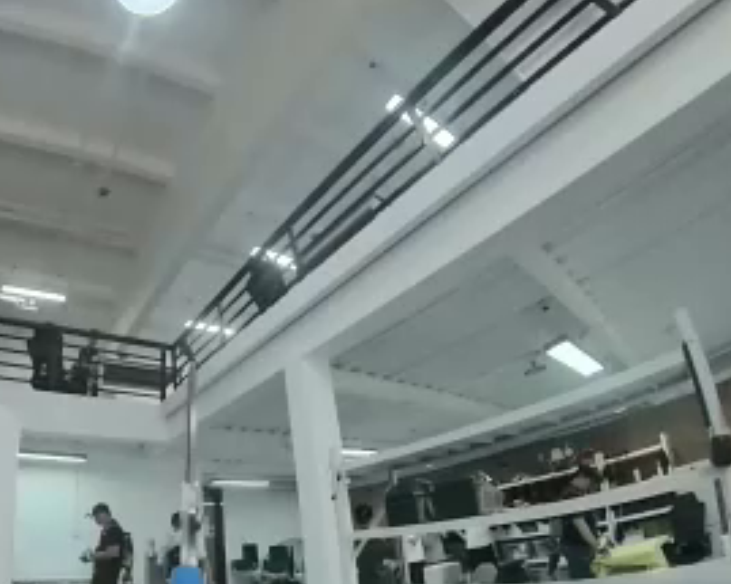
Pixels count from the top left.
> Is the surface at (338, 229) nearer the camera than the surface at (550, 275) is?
no
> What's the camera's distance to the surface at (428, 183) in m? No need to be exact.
Around 2.3 meters.
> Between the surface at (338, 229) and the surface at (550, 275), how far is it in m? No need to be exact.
Straight line: 1.6 meters.
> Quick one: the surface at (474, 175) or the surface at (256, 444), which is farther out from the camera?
The surface at (256, 444) is the farther one.
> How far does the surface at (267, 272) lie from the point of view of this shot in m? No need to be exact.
Around 4.0 meters.
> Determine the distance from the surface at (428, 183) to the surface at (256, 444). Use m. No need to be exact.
Best guess: 4.5 meters.
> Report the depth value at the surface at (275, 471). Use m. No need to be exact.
Its depth is about 6.8 meters.
